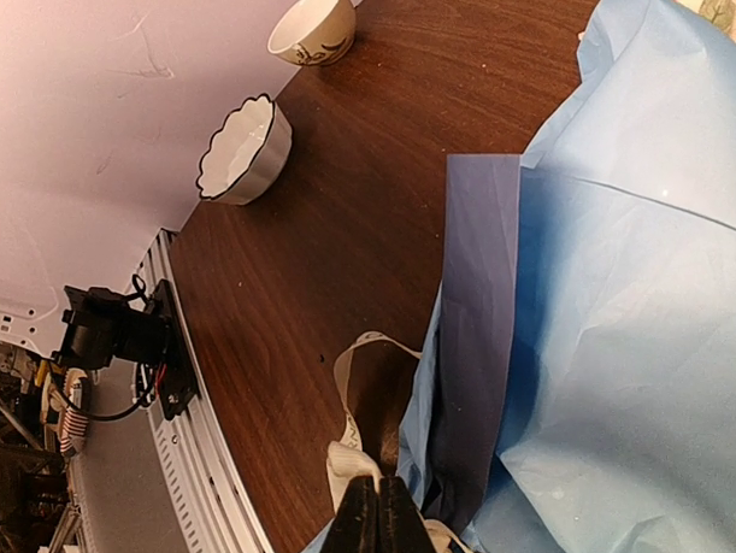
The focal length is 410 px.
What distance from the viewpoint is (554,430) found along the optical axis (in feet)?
0.43

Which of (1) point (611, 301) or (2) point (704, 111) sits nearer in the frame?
(2) point (704, 111)

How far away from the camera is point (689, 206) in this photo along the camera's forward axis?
87 mm

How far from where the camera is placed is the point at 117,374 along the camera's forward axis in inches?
21.71

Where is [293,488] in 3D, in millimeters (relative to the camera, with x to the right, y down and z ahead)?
(-59, 168, 290)

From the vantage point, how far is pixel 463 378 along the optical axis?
15.6 centimetres

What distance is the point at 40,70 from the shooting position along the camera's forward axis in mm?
362

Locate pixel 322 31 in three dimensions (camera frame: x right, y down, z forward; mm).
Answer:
(-50, -266, 389)

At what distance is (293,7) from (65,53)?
0.31m

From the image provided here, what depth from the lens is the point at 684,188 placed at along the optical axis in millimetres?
88

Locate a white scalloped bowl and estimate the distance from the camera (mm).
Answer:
(241,152), 475 mm

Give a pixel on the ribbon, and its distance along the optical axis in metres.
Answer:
(342,371), 0.299 metres

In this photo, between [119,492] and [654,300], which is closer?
[654,300]

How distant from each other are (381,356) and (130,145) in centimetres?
47.2

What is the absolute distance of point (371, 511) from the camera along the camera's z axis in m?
0.08

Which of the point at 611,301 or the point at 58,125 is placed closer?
the point at 611,301

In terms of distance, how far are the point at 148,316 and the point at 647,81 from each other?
0.50 metres

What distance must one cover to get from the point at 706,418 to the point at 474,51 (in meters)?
0.34

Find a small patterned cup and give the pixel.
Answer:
(313, 24)

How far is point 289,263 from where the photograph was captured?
375mm
